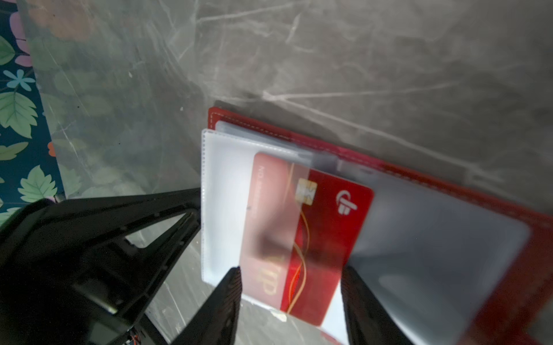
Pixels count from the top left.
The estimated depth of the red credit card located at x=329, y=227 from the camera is 0.09 metres.
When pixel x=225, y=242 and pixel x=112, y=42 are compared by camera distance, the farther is pixel x=112, y=42.
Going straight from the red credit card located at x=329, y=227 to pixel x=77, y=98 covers 0.33 metres.
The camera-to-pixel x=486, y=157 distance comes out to 0.06 metres.
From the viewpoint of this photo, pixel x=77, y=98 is 0.23 metres away.
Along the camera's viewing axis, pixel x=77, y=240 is 0.09 metres out.
